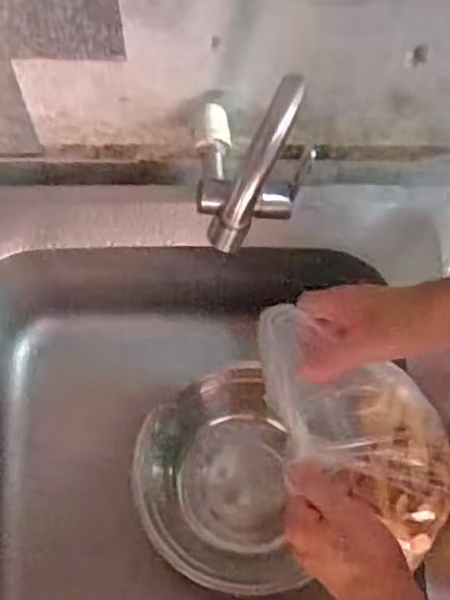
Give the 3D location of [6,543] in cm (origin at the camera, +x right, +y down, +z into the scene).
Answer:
(-23.5, 26.2, 69.5)

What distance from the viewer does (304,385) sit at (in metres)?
0.54

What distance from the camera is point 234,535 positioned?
27.97 inches

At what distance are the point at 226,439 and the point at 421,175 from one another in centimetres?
34.2

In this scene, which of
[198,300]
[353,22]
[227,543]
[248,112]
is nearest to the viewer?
[353,22]

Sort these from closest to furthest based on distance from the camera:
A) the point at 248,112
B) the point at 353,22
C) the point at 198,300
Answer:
the point at 353,22 → the point at 248,112 → the point at 198,300

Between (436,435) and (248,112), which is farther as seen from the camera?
(248,112)

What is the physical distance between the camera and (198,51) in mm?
567

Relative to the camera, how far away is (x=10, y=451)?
2.445 ft

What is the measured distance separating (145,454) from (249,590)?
0.18m

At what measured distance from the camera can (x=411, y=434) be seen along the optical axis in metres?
0.55

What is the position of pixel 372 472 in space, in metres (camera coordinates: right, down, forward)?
(0.115, 0.135, 0.524)

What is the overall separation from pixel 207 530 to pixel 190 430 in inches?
4.32

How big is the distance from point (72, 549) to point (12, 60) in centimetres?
48.7

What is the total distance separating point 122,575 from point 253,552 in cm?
14.9

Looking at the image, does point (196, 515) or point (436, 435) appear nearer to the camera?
point (436, 435)

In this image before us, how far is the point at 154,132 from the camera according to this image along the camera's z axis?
65.8 centimetres

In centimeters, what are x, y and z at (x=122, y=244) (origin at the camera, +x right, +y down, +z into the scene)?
(-10.1, -5.2, 68.3)

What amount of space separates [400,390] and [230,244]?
0.752ft

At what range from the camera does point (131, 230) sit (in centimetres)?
67.8

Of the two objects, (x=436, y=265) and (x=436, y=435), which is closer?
(x=436, y=435)

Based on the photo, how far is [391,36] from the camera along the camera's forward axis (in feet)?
1.84

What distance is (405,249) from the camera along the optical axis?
0.68 meters
